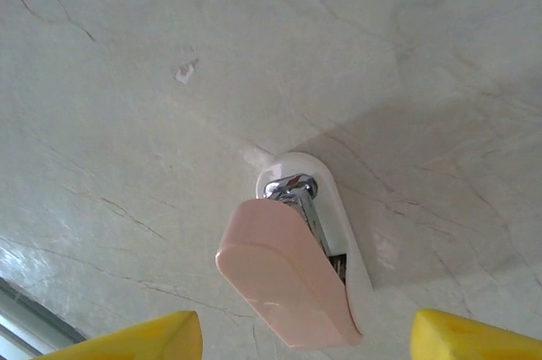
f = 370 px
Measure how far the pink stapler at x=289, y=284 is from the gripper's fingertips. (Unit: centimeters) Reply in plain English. The separation between the fingertips and the pink stapler at x=289, y=284 measures 1.2 cm.
